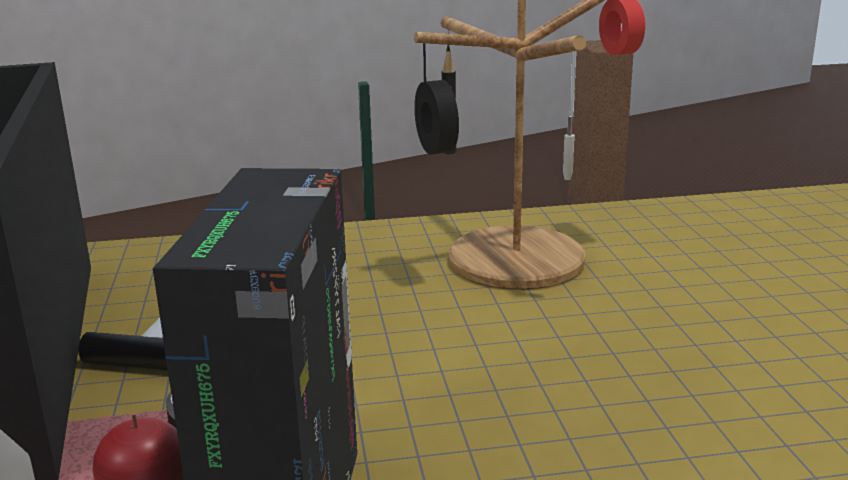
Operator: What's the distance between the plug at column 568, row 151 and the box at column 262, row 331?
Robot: 17.4 inches
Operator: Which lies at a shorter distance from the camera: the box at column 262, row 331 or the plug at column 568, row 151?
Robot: the box
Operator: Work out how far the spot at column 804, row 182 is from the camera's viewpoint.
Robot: 139.5 inches
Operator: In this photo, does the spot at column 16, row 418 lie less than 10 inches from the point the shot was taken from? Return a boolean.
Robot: false
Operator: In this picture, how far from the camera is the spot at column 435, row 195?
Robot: 137.5 inches
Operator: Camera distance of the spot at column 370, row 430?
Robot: 26.6 inches
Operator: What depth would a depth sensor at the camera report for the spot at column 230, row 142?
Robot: 138.9 inches
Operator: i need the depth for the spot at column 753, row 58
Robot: 190.2 inches
